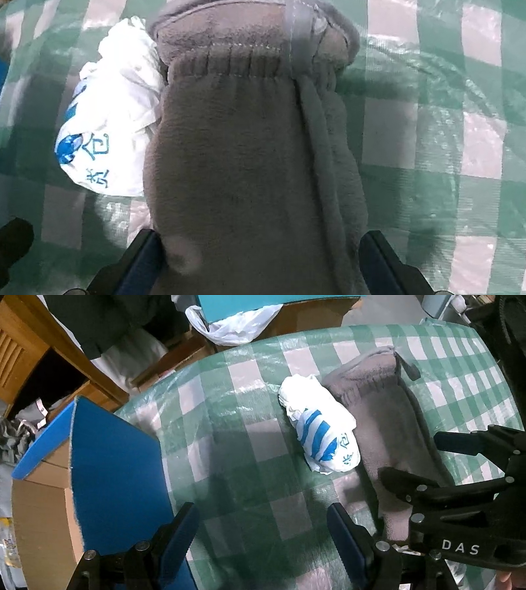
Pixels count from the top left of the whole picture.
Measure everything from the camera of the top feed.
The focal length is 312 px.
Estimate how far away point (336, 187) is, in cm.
11.5
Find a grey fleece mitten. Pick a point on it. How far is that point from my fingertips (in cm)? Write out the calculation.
Where the fingertips would meet: at (264, 240), depth ≈ 12.9 cm
Grey fleece mitten: at (255, 182), depth ≈ 11.0 cm
Forward = object depth - fingertip depth = 11.0 - 12.9 = -1.9 cm
Right of the fingertips ≈ -0.4 cm
Down from the fingertips ≈ -2.7 cm
Total distance = √(forward² + right² + down²) = √((-1.9)² + (-0.4)² + (-2.7)²) = 3.3 cm
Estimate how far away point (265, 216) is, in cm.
11.0
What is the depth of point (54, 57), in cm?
16.7
